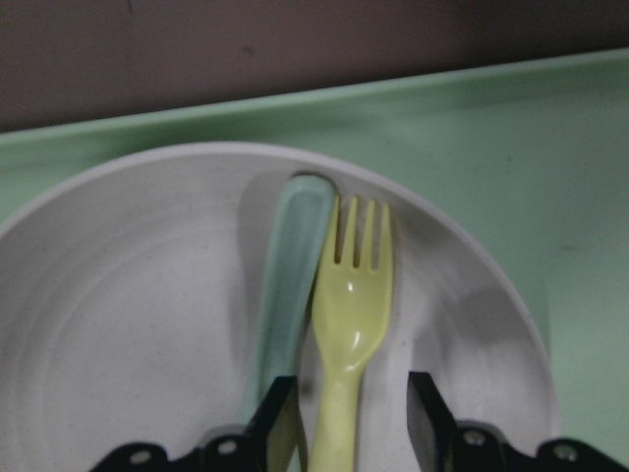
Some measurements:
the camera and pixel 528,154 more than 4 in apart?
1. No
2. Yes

2

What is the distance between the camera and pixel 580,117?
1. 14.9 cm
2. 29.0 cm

1

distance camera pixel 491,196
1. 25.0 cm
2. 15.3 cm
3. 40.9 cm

2

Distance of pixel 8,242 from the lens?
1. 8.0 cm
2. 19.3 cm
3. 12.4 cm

3

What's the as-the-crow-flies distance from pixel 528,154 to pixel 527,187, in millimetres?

11 mm

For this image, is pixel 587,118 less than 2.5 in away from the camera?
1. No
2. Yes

1

